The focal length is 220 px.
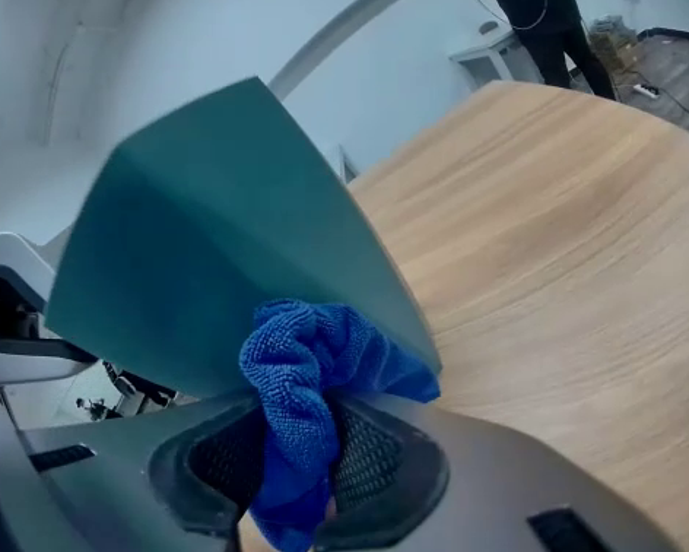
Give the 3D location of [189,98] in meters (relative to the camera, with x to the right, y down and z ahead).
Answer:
(-1.252, -1.555, 1.294)

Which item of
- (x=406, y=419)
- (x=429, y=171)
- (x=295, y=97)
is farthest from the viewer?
(x=295, y=97)

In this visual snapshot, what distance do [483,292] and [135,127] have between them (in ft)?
9.206

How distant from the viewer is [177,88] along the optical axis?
1.208 meters

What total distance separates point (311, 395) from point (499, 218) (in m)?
0.344

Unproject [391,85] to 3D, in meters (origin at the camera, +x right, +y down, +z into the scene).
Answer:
(0.447, -1.529, 1.497)

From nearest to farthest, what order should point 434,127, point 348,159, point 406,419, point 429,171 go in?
point 406,419
point 429,171
point 434,127
point 348,159

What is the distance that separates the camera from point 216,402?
0.231 ft

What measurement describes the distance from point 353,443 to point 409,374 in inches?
2.43

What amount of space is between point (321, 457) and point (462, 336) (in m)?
0.213

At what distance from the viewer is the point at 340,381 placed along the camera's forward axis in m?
0.097

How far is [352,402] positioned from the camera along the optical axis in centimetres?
8.1

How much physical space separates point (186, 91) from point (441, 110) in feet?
7.161

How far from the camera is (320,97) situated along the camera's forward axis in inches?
60.45

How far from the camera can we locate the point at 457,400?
199 mm

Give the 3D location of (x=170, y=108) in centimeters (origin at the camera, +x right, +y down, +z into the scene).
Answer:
(-147.3, -152.9, 130.5)

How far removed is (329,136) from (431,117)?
902mm

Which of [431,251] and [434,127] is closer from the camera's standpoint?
[431,251]

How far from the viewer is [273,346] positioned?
0.075m

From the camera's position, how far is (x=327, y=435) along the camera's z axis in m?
0.074

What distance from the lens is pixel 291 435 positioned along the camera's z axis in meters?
0.068

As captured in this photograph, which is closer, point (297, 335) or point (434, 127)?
point (297, 335)
